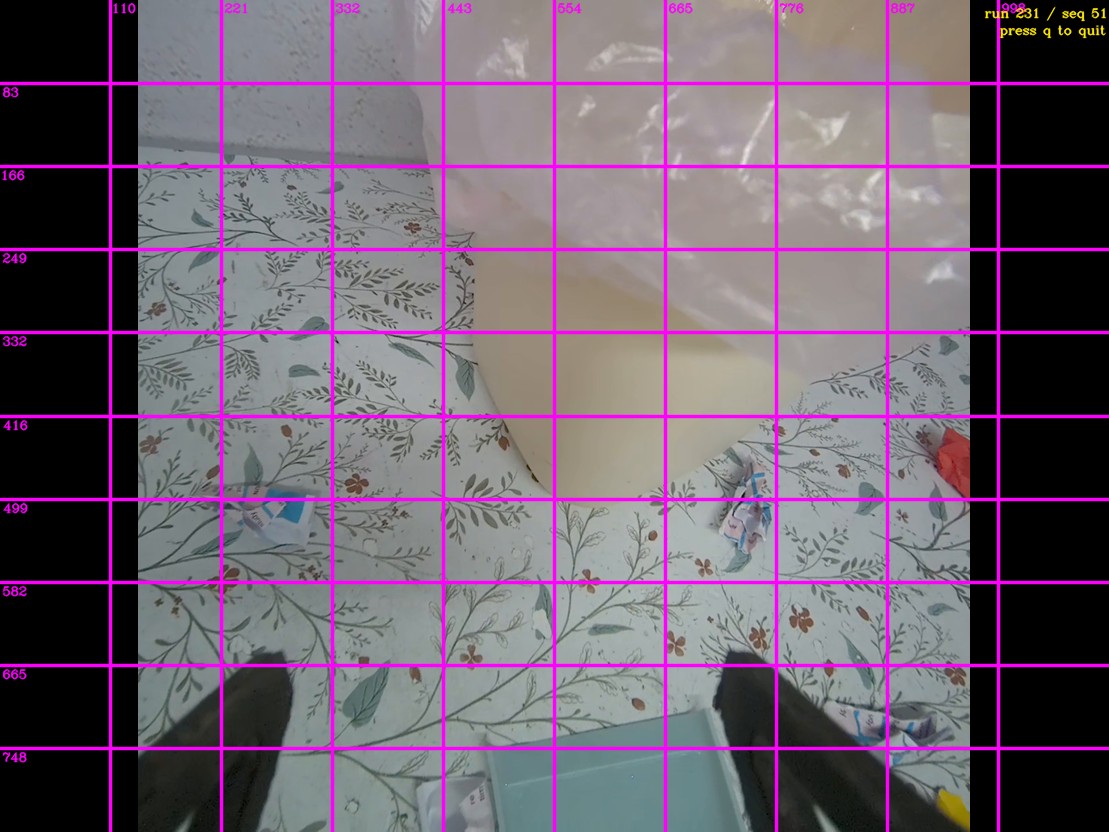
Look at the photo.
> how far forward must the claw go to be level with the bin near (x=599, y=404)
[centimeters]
About 13.5 centimetres.
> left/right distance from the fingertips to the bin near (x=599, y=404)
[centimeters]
Right by 4.6 centimetres.
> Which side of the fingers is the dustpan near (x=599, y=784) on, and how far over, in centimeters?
Right by 5.4 centimetres.
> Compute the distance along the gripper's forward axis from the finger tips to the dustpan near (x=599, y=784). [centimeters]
About 8.1 centimetres.
